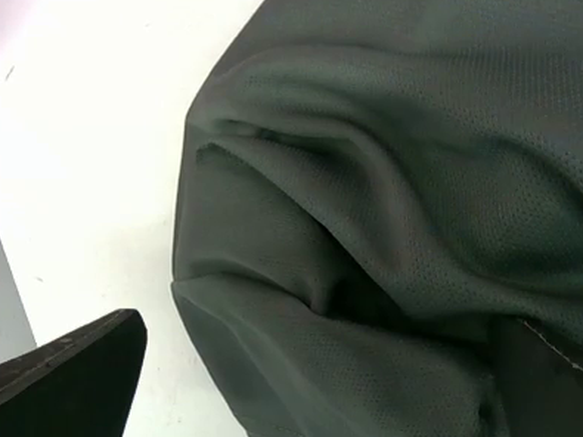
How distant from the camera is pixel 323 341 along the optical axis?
0.506 feet

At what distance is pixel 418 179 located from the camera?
0.149 meters

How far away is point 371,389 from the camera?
0.144 m

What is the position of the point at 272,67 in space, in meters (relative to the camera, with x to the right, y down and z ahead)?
(-0.005, -0.044, 0.173)

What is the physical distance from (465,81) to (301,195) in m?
0.053

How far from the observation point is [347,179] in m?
0.160

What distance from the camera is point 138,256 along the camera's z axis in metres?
0.275

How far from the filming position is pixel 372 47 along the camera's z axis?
162 millimetres

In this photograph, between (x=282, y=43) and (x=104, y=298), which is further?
(x=104, y=298)

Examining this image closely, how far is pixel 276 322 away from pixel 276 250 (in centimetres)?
2.2

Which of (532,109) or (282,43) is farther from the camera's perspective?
(282,43)

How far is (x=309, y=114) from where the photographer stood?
16.8 centimetres

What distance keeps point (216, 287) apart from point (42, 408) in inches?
3.36

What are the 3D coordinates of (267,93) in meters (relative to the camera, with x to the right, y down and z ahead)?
(-0.007, -0.037, 0.175)

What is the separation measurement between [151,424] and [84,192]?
12.2 cm

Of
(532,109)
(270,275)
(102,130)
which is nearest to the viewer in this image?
(532,109)

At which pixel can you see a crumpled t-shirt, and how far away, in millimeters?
(480, 117), 134 millimeters

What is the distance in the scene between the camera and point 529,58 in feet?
0.439
